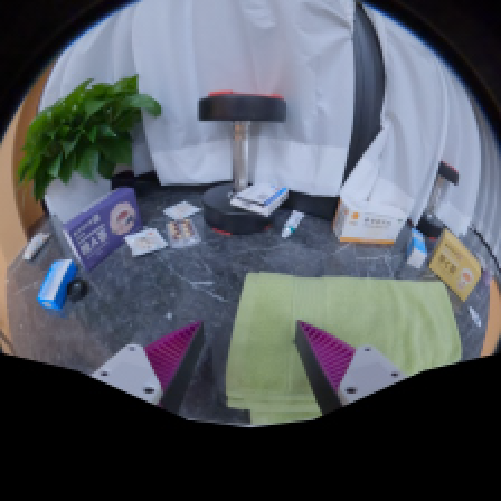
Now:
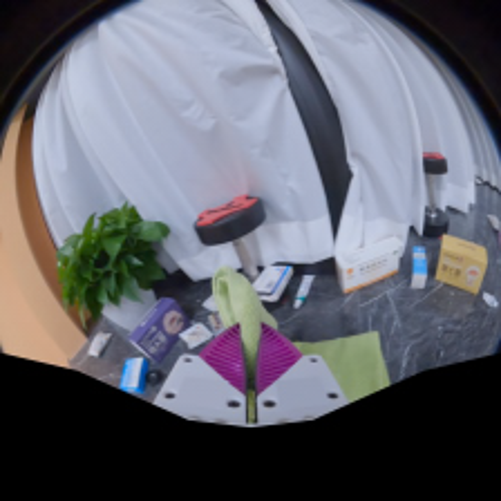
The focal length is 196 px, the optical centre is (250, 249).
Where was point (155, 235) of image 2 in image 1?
[145, 105]
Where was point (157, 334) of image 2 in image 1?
[98, 228]
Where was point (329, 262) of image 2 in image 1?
[332, 202]
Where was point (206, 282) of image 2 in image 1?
[175, 192]
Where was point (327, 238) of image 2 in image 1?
[339, 174]
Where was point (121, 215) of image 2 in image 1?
[118, 84]
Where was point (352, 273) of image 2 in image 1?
[356, 220]
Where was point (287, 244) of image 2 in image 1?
[290, 166]
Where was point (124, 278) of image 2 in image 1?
[87, 146]
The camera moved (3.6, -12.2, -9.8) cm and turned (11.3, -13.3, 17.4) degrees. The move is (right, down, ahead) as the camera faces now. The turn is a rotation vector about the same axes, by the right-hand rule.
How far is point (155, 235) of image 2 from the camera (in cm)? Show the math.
In image 1: (145, 105)
Lens distortion: too large to triangulate
Depth by eye ≈ 44.8 cm
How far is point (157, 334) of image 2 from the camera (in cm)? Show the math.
In image 1: (98, 228)
Lens distortion: too large to triangulate
Depth by eye ≈ 43.0 cm
